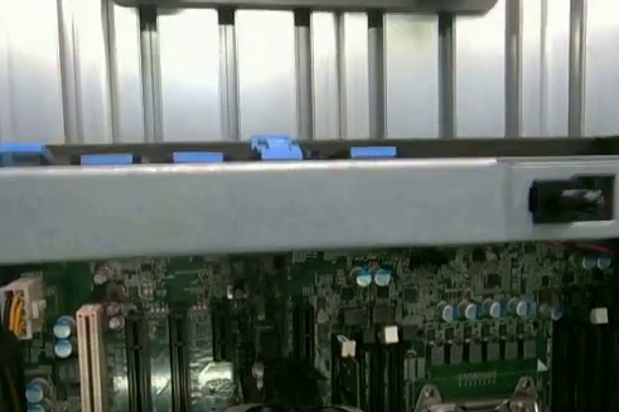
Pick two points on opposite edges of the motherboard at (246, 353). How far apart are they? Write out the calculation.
Actual size: about 27.4 cm
Edge pixels: (24, 354), (551, 352)
Size in pixels = sqrt((551 - 24)^2 + (354 - 352)^2) = 527 px
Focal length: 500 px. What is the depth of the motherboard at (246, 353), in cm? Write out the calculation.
Depth = focal length * actual size / size in pixels = 500 * 27.4 / 527 = 26.0 cm
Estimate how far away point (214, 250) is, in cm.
9.2
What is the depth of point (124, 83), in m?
0.250
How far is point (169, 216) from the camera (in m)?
0.090
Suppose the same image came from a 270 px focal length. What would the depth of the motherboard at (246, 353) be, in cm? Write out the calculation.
Depth = focal length * actual size / size in pixels = 270 * 27.4 / 527 = 14.0 cm
